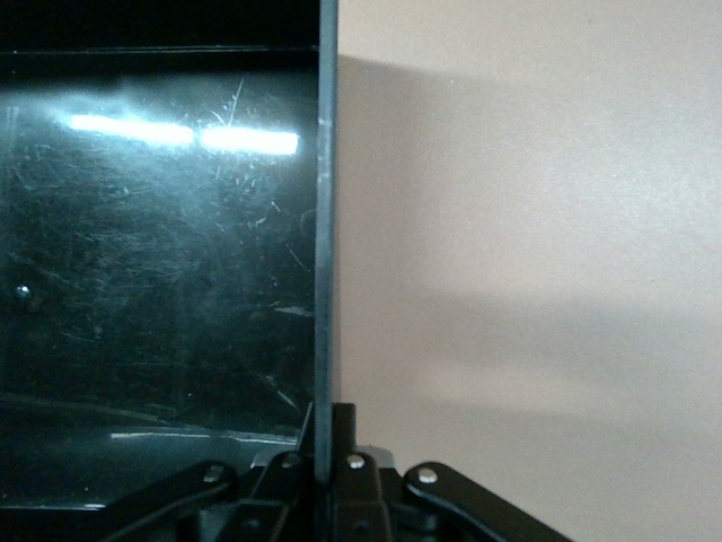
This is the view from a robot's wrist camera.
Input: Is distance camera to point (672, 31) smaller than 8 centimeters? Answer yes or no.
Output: No.
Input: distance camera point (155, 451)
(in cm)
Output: The depth is 20.4 centimeters.
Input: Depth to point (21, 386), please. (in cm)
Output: The depth is 20.5 centimeters.
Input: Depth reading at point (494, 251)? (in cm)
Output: It's 19.9 centimeters away.
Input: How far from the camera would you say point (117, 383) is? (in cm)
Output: 20.4 centimeters.
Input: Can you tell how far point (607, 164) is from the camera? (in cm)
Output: Maybe 19.3 centimeters.
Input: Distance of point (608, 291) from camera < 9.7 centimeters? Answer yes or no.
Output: No.
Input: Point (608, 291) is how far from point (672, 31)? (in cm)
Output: Best guess: 11.5 centimeters.
